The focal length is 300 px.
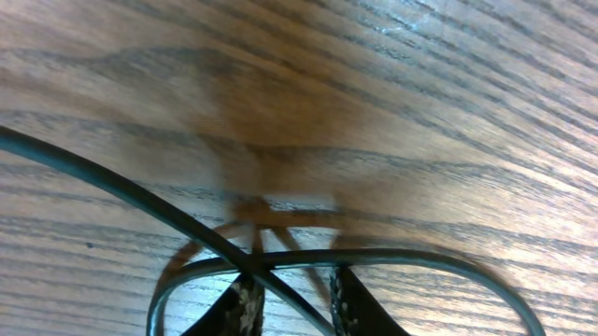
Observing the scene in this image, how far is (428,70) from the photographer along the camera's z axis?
2.81 inches

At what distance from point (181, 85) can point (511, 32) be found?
7.7cm

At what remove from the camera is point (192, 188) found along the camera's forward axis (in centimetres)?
8.3

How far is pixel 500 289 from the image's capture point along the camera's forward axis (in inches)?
4.03

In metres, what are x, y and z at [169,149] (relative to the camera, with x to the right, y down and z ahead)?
(-0.034, -0.005, 0.078)

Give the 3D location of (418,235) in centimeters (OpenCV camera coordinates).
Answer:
(3.6, 2.0, 9.2)

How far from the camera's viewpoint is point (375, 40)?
0.224 ft

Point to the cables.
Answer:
(254, 264)

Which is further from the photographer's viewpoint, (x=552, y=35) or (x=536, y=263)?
(x=536, y=263)

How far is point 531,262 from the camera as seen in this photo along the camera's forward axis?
0.321ft

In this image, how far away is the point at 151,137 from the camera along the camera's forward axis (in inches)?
3.00

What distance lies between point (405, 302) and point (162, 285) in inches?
3.19

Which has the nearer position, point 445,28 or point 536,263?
point 445,28

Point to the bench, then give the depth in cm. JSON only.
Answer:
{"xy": [393, 112], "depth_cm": 7.5}

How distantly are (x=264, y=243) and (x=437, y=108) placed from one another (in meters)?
0.060

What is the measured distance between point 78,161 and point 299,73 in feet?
0.199

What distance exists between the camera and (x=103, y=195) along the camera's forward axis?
0.083 metres

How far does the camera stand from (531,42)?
0.069 m
